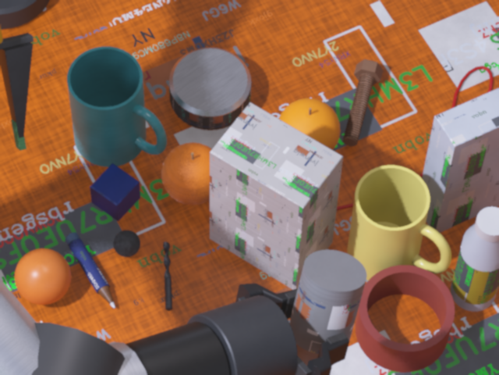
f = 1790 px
Input: Need the closer of the box located at 272,194 and point 256,48 to the camera.
Output: box located at 272,194
Input: What depth does the camera see the marker located at 90,266 at (m)? Leave out the unit.
Output: 1.76
Input: Compare the depth of point 55,325 and point 271,263; which is closer to the camera?
Output: point 55,325
Input: How far away does point 157,269 sit from the point where this was shot (m)? Leave out the unit.
Output: 1.77
Input: Determine the distance from the box located at 272,194 to point 157,269. Answer in m. Leave out the unit.
Output: 0.19
Input: the depth at the ball located at 126,243 (m)? Leave out the unit.
Output: 1.76
Input: Is point 38,350 less than 0.78 meters out from the lens? True or false?
Output: false
